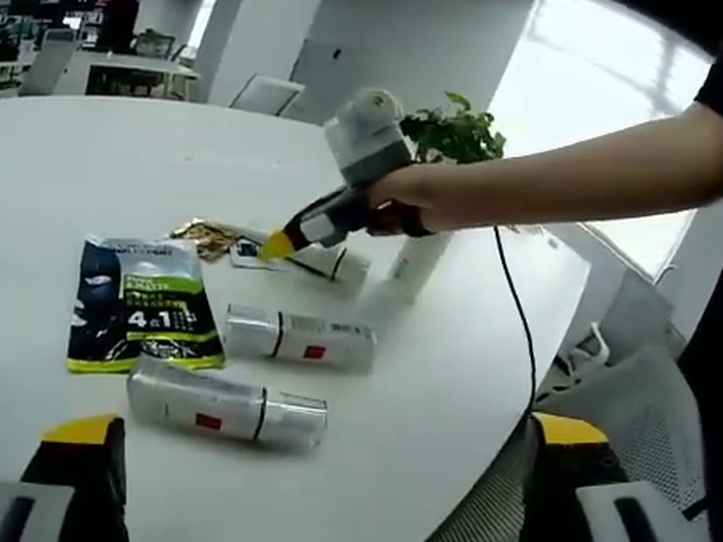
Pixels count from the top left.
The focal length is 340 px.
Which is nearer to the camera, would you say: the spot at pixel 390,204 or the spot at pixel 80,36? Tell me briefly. It looks like the spot at pixel 390,204 is nearer.
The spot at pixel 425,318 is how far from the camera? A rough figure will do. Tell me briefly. 40 centimetres.
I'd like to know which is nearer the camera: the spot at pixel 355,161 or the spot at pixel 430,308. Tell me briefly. The spot at pixel 355,161, I think.
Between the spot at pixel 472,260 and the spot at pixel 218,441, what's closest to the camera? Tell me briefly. The spot at pixel 218,441 is in front.
